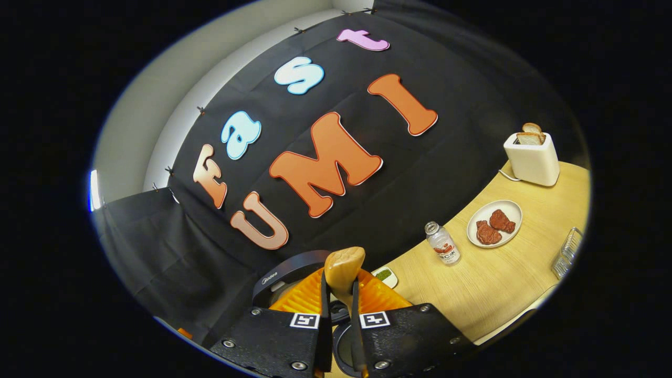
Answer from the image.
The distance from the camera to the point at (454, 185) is 58.1 cm.
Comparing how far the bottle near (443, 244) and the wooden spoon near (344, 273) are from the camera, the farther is the bottle.
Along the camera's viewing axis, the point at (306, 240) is 72.3 cm out.
